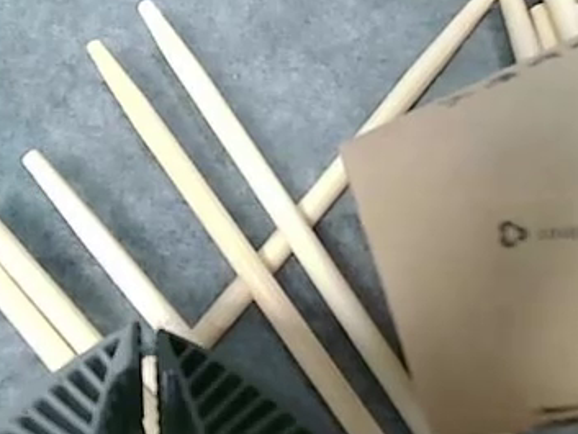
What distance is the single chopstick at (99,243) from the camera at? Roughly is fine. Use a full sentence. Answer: The single chopstick at (99,243) is at a depth of 14 cm.
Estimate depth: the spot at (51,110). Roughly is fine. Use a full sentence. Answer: From where the picture was taken, the spot at (51,110) is about 15 cm away.
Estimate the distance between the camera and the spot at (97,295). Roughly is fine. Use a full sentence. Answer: From where the picture was taken, the spot at (97,295) is about 14 cm away.
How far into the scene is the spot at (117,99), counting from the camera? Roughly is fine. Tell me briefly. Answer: The spot at (117,99) is at a depth of 15 cm.
